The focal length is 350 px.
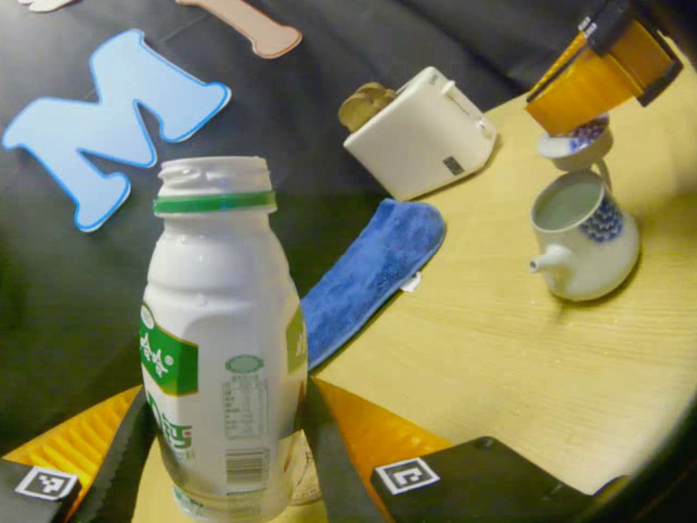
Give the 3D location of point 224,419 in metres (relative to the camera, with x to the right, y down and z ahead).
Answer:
(-0.033, 0.057, 0.093)

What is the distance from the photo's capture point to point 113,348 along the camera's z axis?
1.491 ft

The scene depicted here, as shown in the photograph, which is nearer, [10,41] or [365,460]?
[365,460]

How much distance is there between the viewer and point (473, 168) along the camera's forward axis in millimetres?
456

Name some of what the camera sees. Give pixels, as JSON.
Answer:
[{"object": "teapot lid", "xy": [575, 142]}]

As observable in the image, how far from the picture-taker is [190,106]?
497 millimetres

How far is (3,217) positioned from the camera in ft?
1.207

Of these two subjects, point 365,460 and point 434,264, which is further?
point 434,264

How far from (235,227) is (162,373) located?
0.180 feet

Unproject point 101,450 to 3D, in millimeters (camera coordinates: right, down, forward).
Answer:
(-64, 67, 69)

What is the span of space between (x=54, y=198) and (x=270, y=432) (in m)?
0.578

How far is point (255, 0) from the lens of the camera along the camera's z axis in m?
0.555

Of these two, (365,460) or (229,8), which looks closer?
(365,460)

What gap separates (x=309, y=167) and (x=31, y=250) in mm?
517

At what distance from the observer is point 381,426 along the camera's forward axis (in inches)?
4.10

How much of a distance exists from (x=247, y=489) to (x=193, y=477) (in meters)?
0.022

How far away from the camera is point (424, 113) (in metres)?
0.421

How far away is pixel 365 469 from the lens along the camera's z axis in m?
0.081
